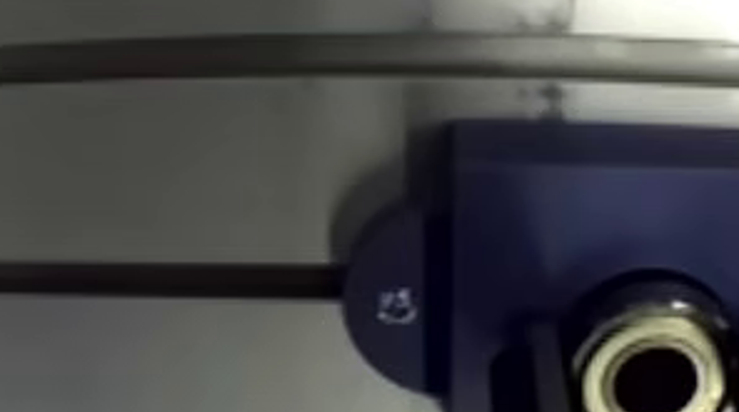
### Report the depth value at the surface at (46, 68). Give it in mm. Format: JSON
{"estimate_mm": 196}

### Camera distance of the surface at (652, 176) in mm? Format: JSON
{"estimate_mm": 166}

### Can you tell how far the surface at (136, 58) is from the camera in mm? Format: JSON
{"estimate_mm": 194}

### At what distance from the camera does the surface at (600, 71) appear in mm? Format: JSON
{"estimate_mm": 186}

